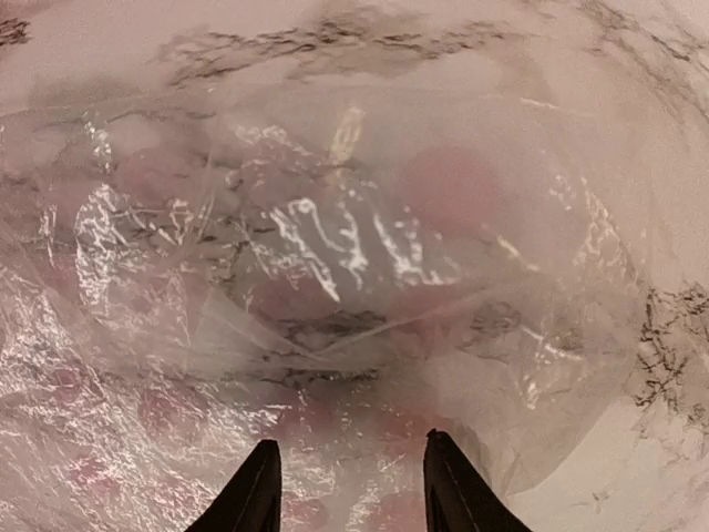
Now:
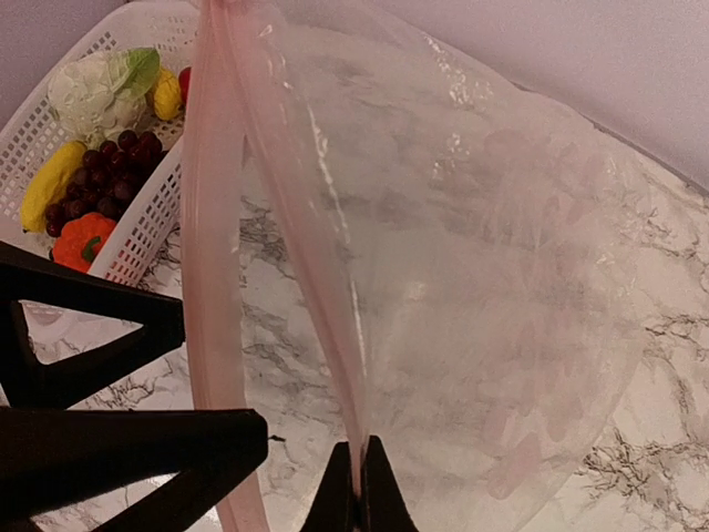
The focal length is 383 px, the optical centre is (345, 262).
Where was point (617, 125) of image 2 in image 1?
out of view
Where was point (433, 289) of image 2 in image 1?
out of view
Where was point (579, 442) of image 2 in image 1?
[553, 273]
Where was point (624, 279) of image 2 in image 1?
out of view
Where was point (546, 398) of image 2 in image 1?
[444, 144]
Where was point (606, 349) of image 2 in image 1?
[590, 54]
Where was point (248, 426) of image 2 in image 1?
on the gripper
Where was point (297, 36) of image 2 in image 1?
out of view
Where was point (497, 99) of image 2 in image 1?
out of view
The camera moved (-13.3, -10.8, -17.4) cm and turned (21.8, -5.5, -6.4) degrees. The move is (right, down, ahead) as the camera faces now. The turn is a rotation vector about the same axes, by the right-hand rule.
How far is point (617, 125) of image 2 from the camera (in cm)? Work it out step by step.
In image 1: out of view, so can't triangulate
Estimated depth ≈ 38.7 cm
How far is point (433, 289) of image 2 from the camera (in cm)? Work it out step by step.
In image 1: out of view, so can't triangulate
Estimated depth ≈ 32.7 cm
